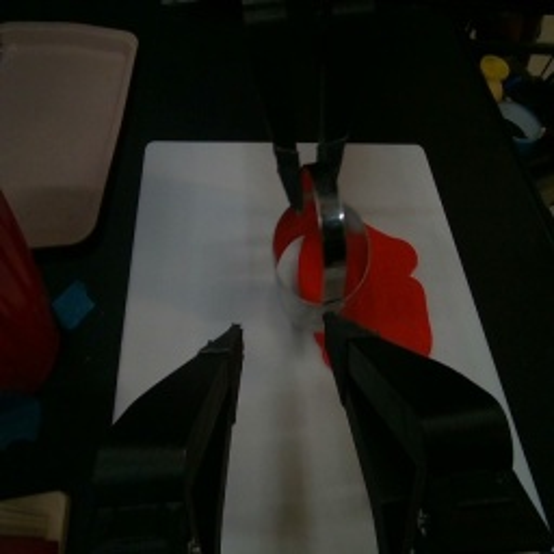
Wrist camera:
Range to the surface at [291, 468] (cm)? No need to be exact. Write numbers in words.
twenty centimetres
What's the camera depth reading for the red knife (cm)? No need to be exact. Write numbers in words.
not visible
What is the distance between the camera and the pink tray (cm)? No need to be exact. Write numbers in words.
thirty centimetres
